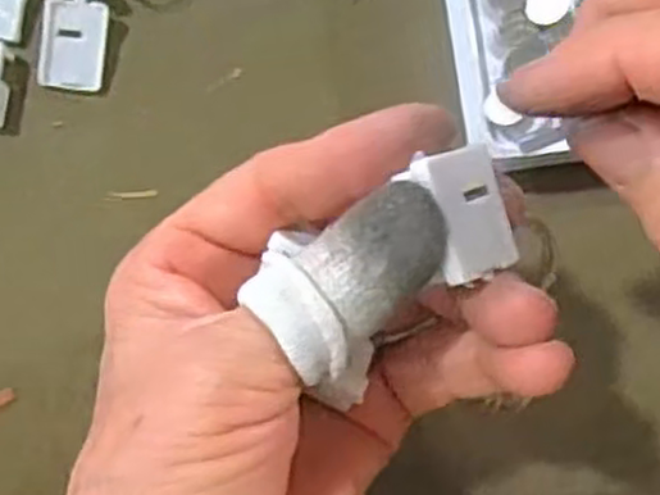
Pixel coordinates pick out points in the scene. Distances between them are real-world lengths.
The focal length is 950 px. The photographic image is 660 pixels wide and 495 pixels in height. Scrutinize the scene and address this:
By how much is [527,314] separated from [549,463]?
103 mm

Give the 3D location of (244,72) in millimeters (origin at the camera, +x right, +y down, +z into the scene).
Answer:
(-28, -55, 294)

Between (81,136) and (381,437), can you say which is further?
(81,136)

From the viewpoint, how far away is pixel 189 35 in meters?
0.297

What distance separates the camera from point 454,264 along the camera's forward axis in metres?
0.195

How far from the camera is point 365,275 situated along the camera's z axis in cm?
19.1

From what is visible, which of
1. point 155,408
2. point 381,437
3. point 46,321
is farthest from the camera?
point 46,321

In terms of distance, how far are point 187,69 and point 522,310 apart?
147mm

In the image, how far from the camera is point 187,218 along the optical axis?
219 millimetres

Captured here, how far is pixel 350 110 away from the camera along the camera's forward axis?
29.1 centimetres

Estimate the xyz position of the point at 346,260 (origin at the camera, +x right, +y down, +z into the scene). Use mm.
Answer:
(3, 3, 192)

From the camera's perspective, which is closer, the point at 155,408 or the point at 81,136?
the point at 155,408

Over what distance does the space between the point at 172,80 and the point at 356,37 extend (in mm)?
59

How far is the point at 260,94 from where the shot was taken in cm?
29.4

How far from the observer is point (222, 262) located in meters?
0.216

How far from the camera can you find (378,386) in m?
0.231

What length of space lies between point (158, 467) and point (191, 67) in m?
0.149

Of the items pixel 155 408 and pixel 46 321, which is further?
pixel 46 321

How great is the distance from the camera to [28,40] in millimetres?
293

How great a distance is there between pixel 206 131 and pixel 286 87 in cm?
2.8

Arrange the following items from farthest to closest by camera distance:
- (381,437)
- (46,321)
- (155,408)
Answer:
(46,321) > (381,437) > (155,408)

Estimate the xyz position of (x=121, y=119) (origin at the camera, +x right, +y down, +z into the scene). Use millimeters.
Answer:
(-66, -40, 291)

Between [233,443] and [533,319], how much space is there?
65mm
